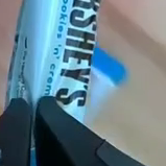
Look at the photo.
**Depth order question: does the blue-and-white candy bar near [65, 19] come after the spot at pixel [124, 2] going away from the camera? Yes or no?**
no

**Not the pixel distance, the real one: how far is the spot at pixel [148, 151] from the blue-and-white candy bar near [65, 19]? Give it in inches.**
6.0

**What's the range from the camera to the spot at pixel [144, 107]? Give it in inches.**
9.5

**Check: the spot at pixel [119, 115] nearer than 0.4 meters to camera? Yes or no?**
yes

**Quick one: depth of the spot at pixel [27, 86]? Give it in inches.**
4.3

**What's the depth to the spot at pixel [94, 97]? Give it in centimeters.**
23.8

